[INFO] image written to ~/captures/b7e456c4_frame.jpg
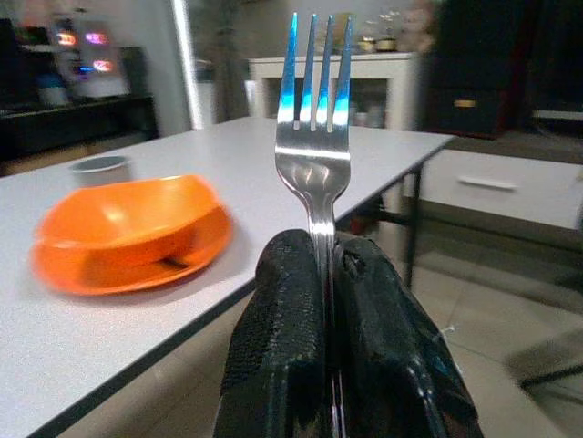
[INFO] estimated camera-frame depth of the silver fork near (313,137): 123 millimeters
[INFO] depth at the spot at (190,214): 460 millimeters
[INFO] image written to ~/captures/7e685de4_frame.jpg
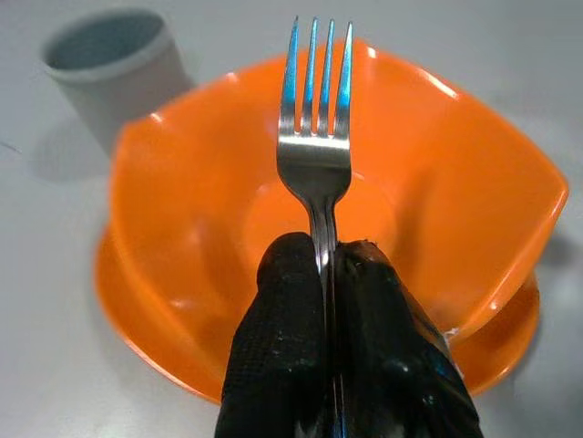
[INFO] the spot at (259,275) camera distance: 81 millimeters
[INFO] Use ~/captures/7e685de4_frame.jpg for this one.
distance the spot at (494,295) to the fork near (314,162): 93 millimeters
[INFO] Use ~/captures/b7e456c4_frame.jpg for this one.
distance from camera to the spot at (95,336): 320 millimeters
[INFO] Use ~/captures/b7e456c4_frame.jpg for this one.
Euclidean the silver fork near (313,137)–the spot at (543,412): 1138 millimeters
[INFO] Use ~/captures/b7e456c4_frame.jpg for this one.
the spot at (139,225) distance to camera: 470 millimeters
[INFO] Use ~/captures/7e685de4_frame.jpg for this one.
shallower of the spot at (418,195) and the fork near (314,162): The fork near (314,162)
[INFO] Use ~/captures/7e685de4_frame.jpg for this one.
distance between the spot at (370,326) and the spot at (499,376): 127 millimeters
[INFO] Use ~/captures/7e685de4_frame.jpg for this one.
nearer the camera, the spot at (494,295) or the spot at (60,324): The spot at (494,295)
